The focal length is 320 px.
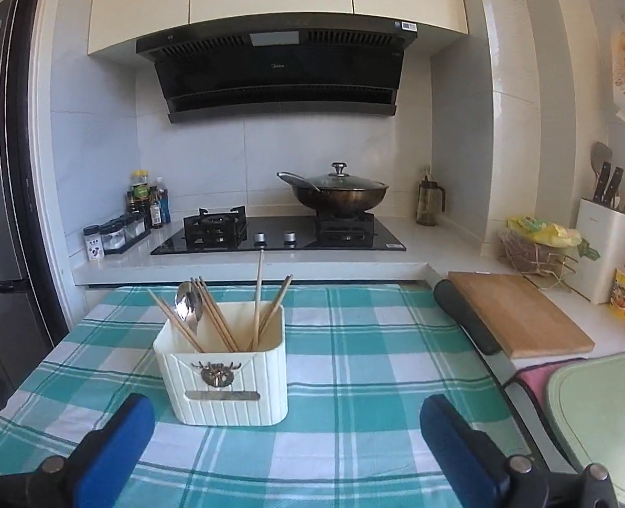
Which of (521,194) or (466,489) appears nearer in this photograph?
(466,489)

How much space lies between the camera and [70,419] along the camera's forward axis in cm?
33.8

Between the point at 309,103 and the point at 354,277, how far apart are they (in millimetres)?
708

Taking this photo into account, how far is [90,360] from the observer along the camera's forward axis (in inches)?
18.92

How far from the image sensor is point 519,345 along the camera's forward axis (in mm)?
414

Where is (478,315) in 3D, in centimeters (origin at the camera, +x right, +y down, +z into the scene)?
(30.9, 10.3, 53.1)

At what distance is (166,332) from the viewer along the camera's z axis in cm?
38.7

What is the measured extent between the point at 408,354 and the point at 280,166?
0.97 m

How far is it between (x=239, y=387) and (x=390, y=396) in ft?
0.75

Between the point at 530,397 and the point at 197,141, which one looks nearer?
the point at 530,397

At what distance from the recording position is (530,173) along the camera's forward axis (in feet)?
2.69

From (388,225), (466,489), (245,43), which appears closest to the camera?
(466,489)

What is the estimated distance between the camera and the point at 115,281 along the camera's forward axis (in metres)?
0.80

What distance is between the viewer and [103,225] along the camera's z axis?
2.913ft

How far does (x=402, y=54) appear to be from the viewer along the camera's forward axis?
961 mm

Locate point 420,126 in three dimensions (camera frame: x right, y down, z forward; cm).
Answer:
(46.2, -55.6, 125.1)

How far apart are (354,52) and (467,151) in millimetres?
511

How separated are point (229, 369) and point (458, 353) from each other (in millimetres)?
417

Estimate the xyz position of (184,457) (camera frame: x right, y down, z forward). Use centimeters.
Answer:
(-15.7, 24.8, 31.6)

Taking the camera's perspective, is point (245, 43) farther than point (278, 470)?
Yes

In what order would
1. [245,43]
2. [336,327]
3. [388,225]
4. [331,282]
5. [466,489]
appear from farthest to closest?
[388,225] > [245,43] > [331,282] > [336,327] > [466,489]

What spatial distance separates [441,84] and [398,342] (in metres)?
1.06

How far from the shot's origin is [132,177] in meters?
1.17
